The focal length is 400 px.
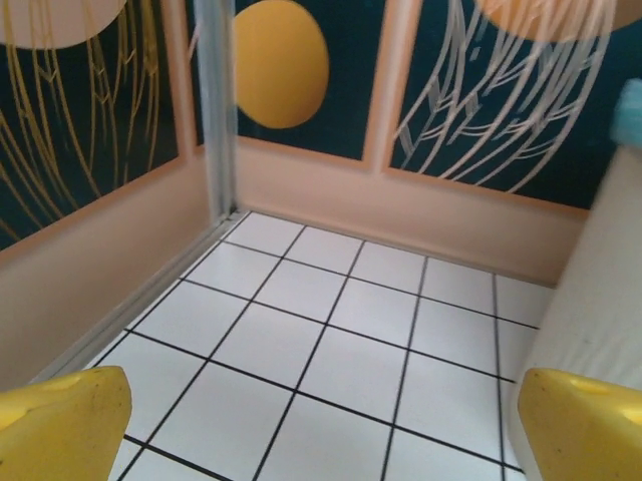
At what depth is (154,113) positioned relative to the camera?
517mm

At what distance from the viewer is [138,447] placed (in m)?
0.337

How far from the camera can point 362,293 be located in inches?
20.81

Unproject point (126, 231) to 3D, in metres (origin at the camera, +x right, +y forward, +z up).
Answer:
(-0.249, 0.512, 0.014)

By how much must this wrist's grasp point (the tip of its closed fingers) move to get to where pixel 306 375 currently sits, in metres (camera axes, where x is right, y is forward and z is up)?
(-0.015, 0.319, -0.104)

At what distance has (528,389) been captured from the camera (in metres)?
0.091

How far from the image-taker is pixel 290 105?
0.607 meters

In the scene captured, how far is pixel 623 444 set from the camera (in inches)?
2.52

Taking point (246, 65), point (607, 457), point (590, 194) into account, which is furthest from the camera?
point (246, 65)

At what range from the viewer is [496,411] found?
0.395 m

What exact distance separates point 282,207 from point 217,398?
39.2 cm

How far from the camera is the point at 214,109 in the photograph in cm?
61.8

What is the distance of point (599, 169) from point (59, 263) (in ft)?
2.171

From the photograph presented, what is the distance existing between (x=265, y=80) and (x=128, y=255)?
322mm

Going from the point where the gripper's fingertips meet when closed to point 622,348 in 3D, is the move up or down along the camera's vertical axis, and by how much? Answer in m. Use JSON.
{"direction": "down", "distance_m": 0.028}

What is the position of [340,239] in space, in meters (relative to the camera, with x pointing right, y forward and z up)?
(0.034, 0.631, 0.004)

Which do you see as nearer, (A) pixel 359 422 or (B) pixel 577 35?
(A) pixel 359 422

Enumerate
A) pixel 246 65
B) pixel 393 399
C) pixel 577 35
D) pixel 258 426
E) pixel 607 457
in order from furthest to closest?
pixel 246 65 > pixel 577 35 > pixel 393 399 > pixel 258 426 > pixel 607 457

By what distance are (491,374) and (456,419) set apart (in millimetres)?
78

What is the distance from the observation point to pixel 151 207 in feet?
1.803

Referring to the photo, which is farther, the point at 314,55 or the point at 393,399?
the point at 314,55

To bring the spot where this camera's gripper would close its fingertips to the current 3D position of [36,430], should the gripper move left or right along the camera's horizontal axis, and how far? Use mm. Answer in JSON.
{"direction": "left", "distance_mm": 48}

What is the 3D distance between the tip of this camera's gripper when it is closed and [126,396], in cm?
4.7

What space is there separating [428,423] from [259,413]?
0.532 ft

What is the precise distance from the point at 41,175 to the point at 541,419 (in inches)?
17.88

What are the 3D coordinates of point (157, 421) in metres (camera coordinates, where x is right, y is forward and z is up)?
(-0.146, 0.358, -0.162)

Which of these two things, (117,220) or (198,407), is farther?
(117,220)
